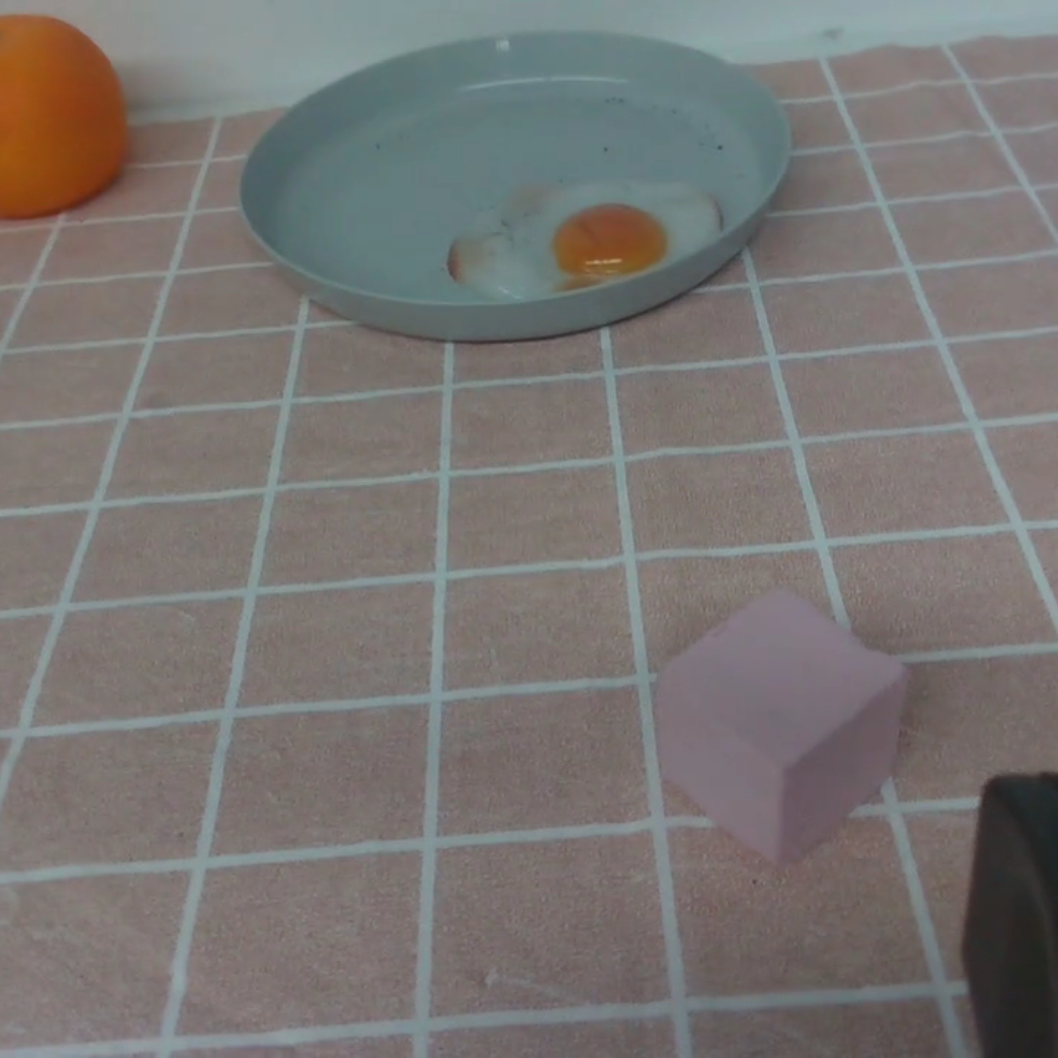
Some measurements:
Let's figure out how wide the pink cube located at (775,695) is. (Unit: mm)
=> 49
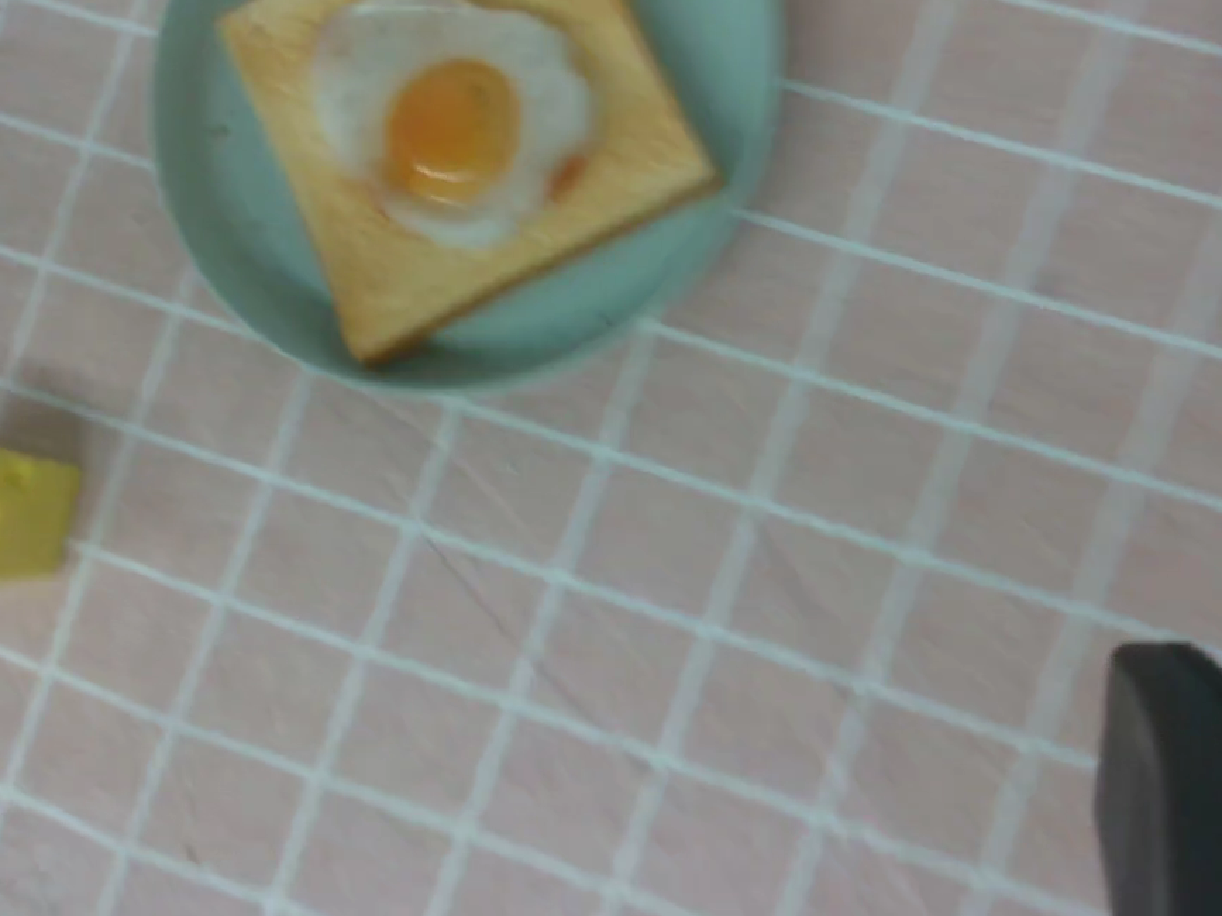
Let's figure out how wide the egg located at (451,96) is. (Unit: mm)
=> 87
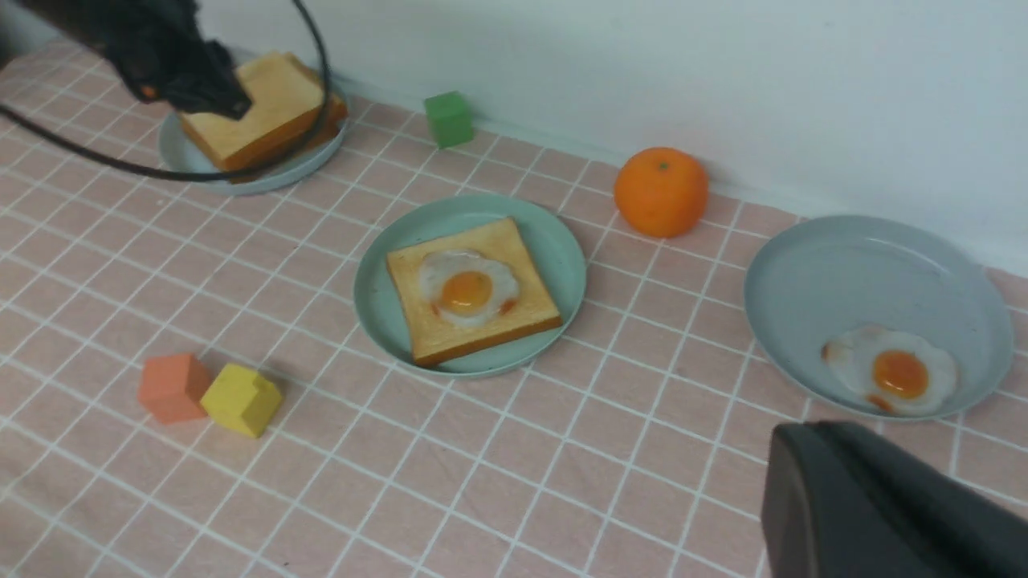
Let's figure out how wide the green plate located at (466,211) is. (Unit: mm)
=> 190
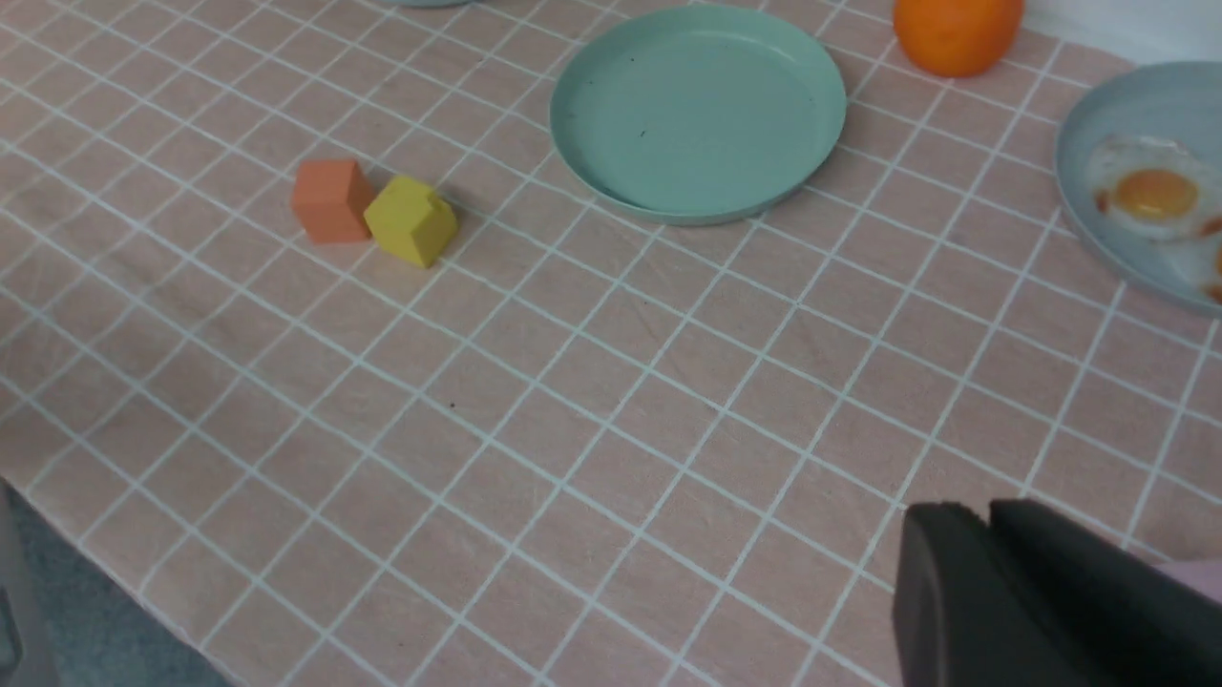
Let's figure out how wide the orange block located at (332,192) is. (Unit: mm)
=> 47
